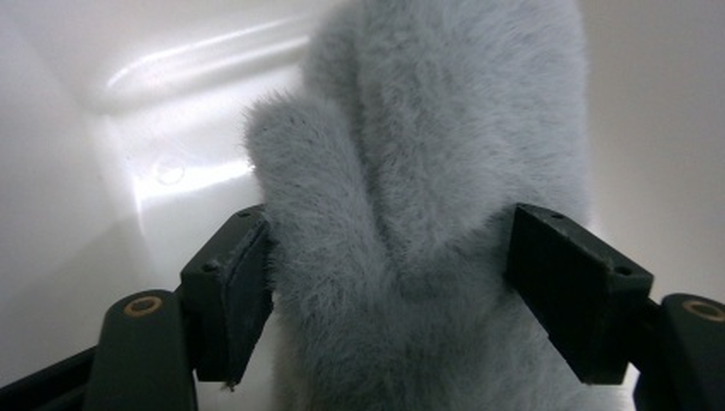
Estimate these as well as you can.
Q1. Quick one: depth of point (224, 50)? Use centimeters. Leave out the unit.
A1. 16.1

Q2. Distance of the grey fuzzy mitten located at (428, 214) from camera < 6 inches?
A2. yes

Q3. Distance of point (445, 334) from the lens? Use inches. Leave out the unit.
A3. 3.6

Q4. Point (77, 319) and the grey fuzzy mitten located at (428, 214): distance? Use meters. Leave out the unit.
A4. 0.135

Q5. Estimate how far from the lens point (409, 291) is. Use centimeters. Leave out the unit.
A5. 9.3

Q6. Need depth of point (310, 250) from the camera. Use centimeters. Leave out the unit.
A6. 8.9

